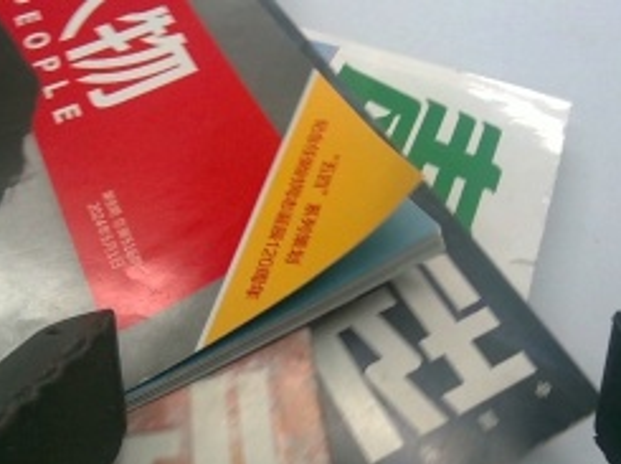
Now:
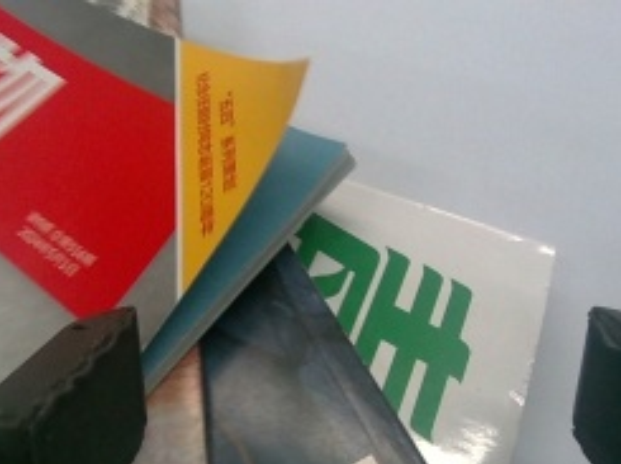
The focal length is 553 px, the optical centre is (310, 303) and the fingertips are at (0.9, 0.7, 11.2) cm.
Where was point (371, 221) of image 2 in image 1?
[412, 79]
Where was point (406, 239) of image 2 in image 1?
[443, 92]
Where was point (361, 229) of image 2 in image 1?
[403, 84]
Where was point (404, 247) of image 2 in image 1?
[441, 98]
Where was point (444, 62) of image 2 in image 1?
out of view
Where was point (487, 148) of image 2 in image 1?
[509, 42]
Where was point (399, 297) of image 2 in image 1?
[439, 133]
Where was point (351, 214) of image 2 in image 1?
[394, 74]
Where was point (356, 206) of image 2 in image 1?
[398, 68]
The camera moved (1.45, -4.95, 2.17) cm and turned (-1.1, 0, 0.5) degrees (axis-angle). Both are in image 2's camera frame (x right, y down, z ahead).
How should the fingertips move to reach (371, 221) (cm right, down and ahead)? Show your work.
Same point in image 1: (412, 79)
Lens distortion: small
Corrected for the turn = (412, 79) rotated by (1.1, 0, -0.5) degrees = (411, 66)
Shift in y = 66 - 221 = -155 px
Pixels from centre = 66 - 303 = -237 px
Depth = (focal length * move down - pixels from centre * move ahead) / shift = (553 * (-4.95) - (-237) * 2.17) / (-155) = (-2737.35 - (-514.29)) / (-155) = -2223.06 / (-155) = 14.3 cm
Right of the camera = (x - centre x) * depth / focal length = (371 - 310) * 14.3 / 553 = 1.6 cm
Down from the camera = (y - centre y) * depth / focal length = (221 - 303) * 14.3 / 553 = -2.1 cm
From the fingertips = (right, down, depth) - fingertips = (1.6, -2.1, 14.3) - (0.9, 0.7, 11.2) = (0.7, -2.8, 3.1) cm
Between the fingers? no
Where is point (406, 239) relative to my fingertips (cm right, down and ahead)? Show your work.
Same point in image 1: (443, 92)
Lens distortion: small
Corrected for the turn = (443, 92) rotated by (1.1, 0, -0.5) degrees = (442, 79)
Shift in y = 79 - 239 = -160 px
Pixels from centre = 79 - 303 = -224 px
Depth = (focal length * move down - pixels from centre * move ahead) / shift = (553 * (-4.95) - (-224) * 2.17) / (-160) = (-2737.35 - (-486.08)) / (-160) = -2251.27 / (-160) = 14.1 cm
Right of the camera = (x - centre x) * depth / focal length = (406 - 310) * 14.1 / 553 = 2.4 cm
Down from the camera = (y - centre y) * depth / focal length = (239 - 303) * 14.1 / 553 = -1.6 cm
From the fingertips = (right, down, depth) - fingertips = (2.4, -1.6, 14.1) - (0.9, 0.7, 11.2) = (1.5, -2.3, 2.9) cm
Between the fingers? no
